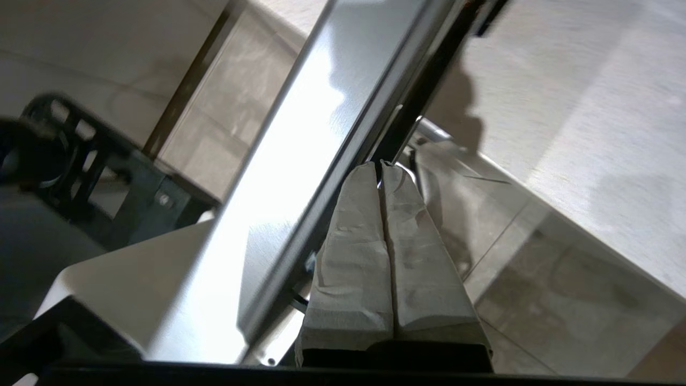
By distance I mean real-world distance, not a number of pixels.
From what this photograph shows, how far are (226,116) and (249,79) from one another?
0.16m

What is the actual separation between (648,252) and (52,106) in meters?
0.75

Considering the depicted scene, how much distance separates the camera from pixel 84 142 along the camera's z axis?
18.35 inches

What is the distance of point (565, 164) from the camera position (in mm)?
355

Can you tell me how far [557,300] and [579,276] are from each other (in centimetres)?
10.5

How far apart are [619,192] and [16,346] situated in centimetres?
50.7

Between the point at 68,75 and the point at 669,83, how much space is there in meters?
1.16

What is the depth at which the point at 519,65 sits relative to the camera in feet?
1.16

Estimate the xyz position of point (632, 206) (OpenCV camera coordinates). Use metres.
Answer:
(0.295, 0.012, 0.350)

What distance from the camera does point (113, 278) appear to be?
0.834 feet

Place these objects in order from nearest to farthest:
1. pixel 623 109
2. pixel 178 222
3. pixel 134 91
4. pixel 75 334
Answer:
pixel 75 334
pixel 623 109
pixel 178 222
pixel 134 91

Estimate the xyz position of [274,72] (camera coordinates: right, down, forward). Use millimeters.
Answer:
(-252, -438, 1225)

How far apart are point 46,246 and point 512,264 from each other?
1502 mm

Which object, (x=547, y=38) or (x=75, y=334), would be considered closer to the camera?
(x=75, y=334)

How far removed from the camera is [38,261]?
3.446 feet

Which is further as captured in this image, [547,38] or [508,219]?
[508,219]

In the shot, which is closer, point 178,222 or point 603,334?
point 178,222

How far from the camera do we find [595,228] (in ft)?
1.18

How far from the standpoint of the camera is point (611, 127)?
0.34 metres

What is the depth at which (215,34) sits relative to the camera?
3.968 ft

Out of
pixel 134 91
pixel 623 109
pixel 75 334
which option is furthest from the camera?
pixel 134 91

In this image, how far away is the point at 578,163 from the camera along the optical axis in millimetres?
353

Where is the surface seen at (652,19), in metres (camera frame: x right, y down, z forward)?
(0.297, -0.170, 0.329)
